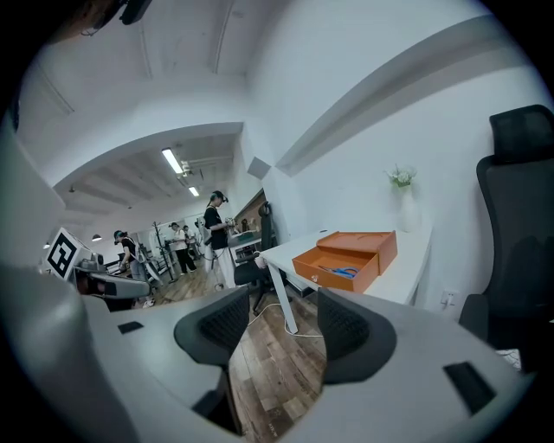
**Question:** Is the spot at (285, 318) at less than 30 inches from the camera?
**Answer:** Nope.

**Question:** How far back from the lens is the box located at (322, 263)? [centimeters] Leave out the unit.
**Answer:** 47.5

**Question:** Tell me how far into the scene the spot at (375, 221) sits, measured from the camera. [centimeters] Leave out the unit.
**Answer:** 71.7

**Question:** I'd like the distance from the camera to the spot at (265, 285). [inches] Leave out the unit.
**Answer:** 63.5

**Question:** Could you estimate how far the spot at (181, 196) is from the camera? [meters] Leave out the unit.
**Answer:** 5.318

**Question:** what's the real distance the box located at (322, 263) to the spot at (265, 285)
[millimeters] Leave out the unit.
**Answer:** 1364

